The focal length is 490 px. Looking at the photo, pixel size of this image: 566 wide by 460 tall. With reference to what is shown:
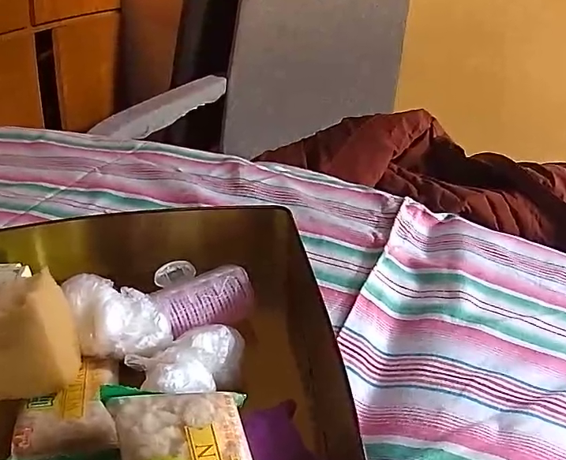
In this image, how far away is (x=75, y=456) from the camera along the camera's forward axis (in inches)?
6.75

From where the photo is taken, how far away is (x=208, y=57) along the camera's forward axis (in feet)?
3.774

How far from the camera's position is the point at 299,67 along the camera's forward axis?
102.3 cm

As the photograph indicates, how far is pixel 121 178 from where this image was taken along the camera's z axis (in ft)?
1.726

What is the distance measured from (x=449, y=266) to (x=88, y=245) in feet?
0.942

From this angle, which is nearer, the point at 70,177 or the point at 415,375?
the point at 415,375

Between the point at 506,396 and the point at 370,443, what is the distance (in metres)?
0.097

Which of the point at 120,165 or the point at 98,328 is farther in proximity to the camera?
the point at 120,165

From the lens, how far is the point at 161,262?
35.5cm

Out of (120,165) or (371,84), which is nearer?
(120,165)

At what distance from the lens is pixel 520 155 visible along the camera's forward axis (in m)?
0.895

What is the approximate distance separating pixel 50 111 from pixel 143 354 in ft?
3.867

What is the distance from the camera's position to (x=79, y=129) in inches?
50.49

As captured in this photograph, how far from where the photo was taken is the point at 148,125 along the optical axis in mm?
840

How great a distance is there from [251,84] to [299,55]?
0.424ft

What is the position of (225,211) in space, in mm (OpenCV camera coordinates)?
(-40, -13, 341)

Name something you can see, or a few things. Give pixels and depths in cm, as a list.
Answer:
- rust-brown quilted garment [511,192]: 56.0 cm

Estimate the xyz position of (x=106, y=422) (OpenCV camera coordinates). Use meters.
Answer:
(-0.078, 0.082, 0.191)
